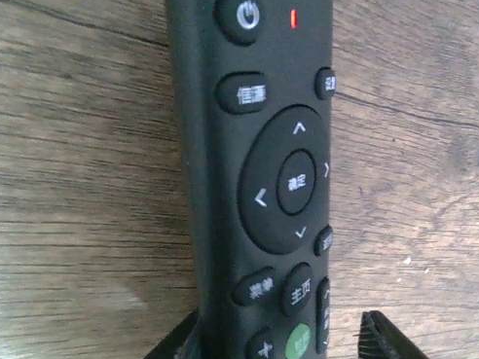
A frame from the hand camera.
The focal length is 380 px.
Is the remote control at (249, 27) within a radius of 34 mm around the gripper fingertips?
nope
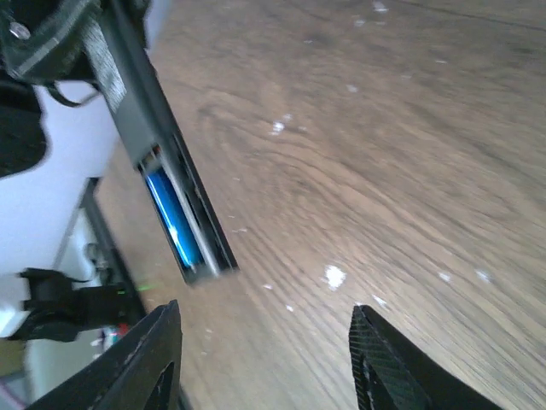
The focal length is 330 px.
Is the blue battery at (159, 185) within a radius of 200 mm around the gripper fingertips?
yep
